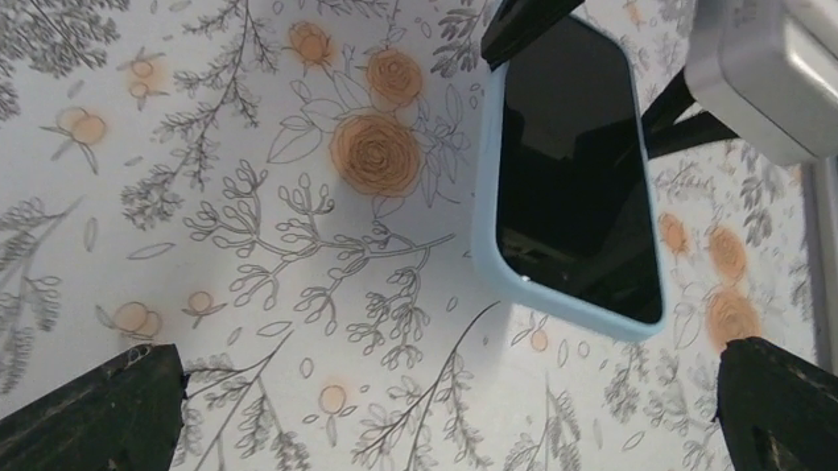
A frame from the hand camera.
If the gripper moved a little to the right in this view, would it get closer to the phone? yes
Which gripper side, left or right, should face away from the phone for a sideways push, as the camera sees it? left
